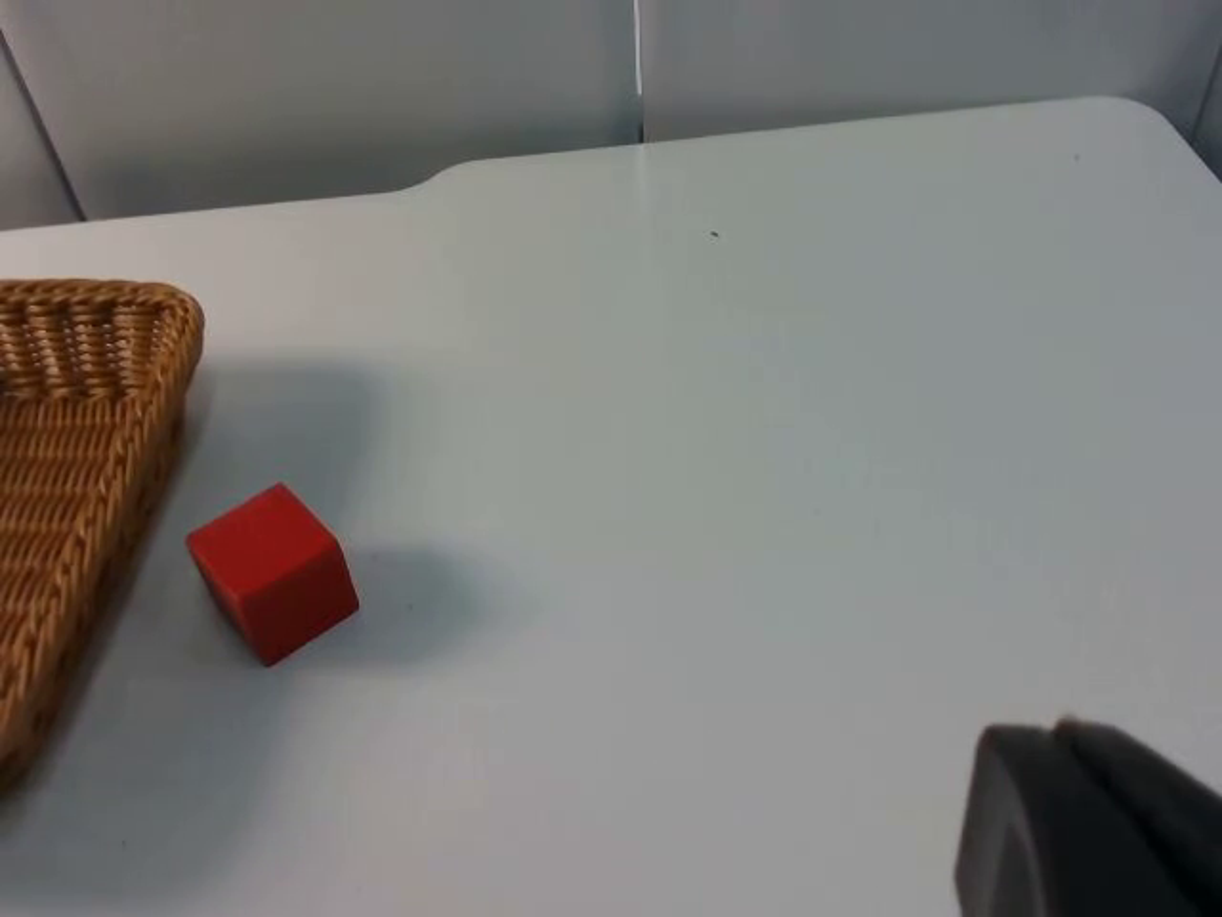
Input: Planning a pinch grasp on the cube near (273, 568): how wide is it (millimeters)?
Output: Maybe 56 mm.
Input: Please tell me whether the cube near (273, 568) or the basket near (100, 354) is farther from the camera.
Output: It would be the basket.
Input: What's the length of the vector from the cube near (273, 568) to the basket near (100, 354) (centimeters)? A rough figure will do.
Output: I get 22 cm.
